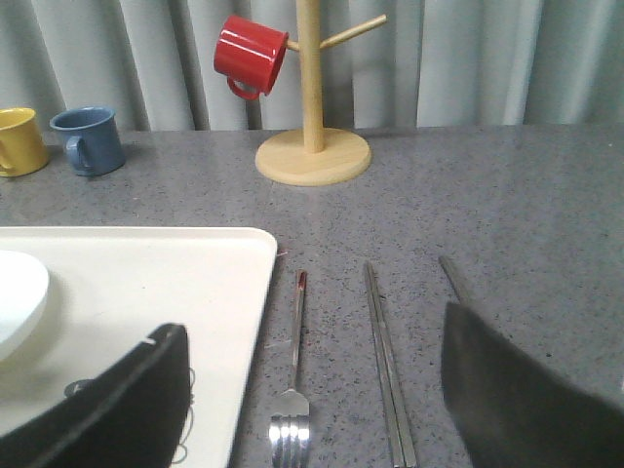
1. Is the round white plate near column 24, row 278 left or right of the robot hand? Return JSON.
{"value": "left"}
